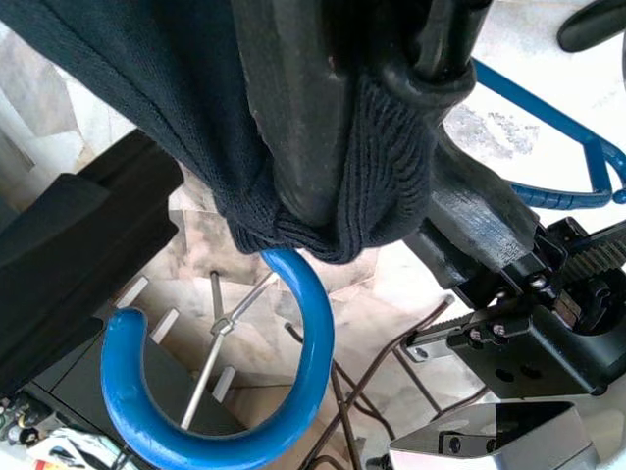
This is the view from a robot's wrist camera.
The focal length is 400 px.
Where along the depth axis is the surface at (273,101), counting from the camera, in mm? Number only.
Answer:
64
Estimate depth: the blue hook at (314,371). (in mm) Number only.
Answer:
102
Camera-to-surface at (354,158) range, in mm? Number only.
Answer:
63
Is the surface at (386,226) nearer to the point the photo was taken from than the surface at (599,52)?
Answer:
yep
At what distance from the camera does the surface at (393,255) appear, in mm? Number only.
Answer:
1018
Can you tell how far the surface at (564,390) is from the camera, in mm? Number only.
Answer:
142
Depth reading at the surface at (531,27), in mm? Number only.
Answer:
730
